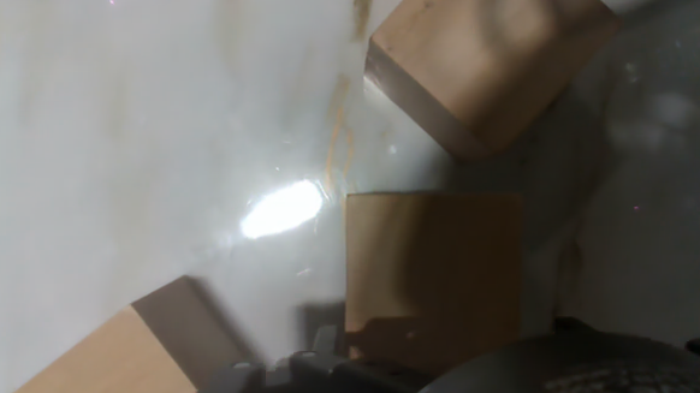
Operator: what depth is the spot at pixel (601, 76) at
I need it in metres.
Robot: ~0.237 metres.
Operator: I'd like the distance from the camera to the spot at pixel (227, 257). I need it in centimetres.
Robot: ~23.9 centimetres.
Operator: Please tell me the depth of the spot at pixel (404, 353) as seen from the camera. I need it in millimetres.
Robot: ~178 millimetres.
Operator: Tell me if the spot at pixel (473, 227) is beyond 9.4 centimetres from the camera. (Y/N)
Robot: Y.
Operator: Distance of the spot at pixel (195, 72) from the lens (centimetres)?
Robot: ~24.0 centimetres.
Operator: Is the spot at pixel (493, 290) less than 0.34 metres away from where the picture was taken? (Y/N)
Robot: Y.
